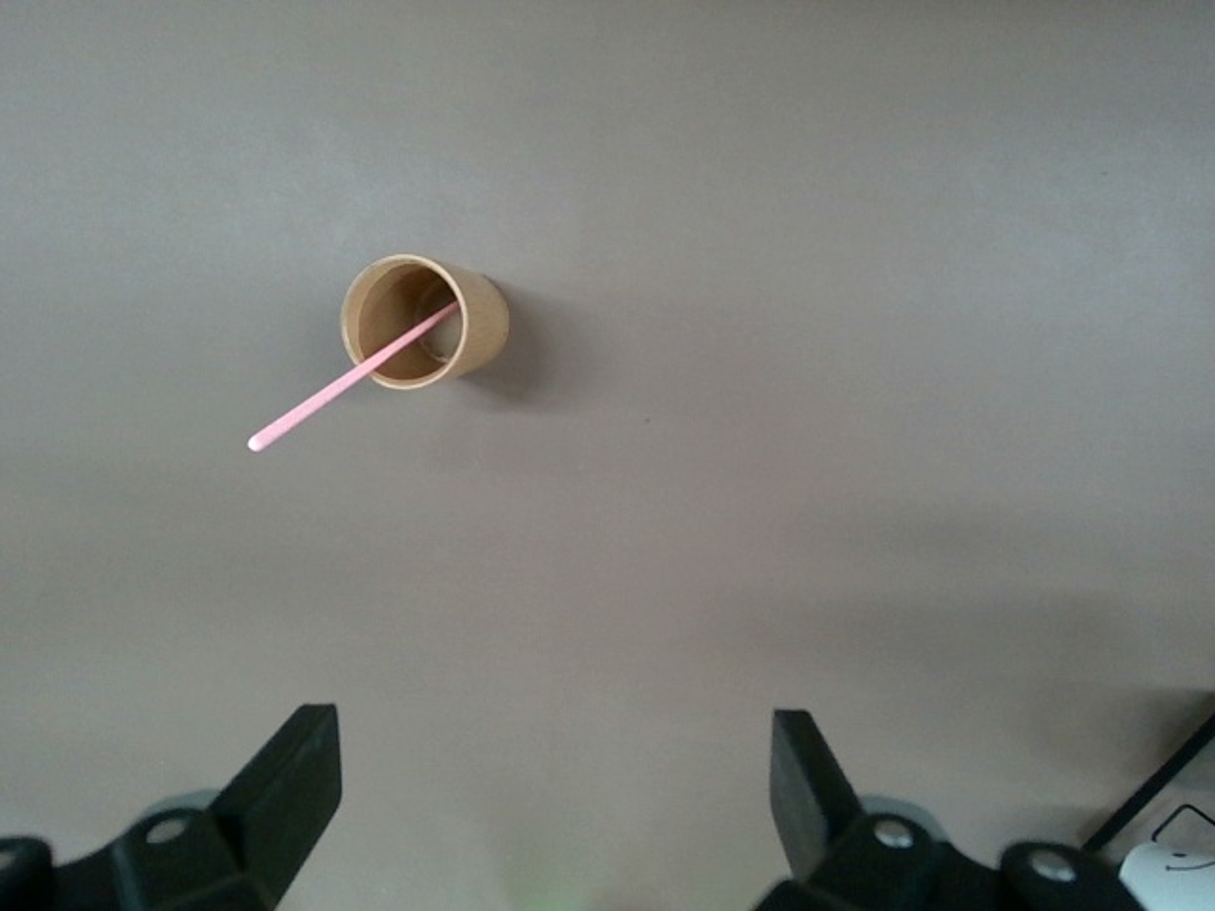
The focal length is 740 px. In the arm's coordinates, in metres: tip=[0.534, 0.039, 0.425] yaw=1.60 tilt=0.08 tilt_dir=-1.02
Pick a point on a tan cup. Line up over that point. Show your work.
Tan cup: at (399, 289)
Going straight down, the gripper lands at: (632, 448)
Offset right in the picture ≈ -0.158 m
Offset up in the picture ≈ 0.123 m
Picture right, in the arm's axes = (cos(yaw), sin(yaw)) = (cos(1.60), sin(1.60)) = (-0.029, 1.000)
Picture up, in the arm's axes = (-sin(yaw), cos(yaw)) = (-1.000, -0.029)
Move = offset right × picture right + offset up × picture up = -0.158 × (-0.029, 1.000) + 0.123 × (-1.000, -0.029) = (-0.118, -0.162) m
Target = tip + move = (0.534, 0.039) + (-0.118, -0.162) = (0.416, -0.123) m
Distance to move = √((-0.118)² + (-0.162)²) = 0.200 m
Lined up to begin with (within 0.02 m)? 0.200 ≥ 0.02, so no
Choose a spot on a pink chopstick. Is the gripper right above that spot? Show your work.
Pink chopstick: at (314, 403)
Going straight down, the gripper lands at: (632, 448)
Offset right in the picture ≈ -0.175 m
Offset up in the picture ≈ 0.052 m
Picture right, in the arm's axes = (cos(yaw), sin(yaw)) = (cos(1.60), sin(1.60)) = (-0.029, 1.000)
Picture up, in the arm's axes = (-sin(yaw), cos(yaw)) = (-1.000, -0.029)
Move = offset right × picture right + offset up × picture up = -0.175 × (-0.029, 1.000) + 0.052 × (-1.000, -0.029) = (-0.047, -0.177) m
Target = tip + move = (0.534, 0.039) + (-0.047, -0.177) = (0.487, -0.138) m
Distance to move = √((-0.047)² + (-0.177)²) = 0.183 m
Lined up (within 0.02 m)? 0.183 ≥ 0.02, so no
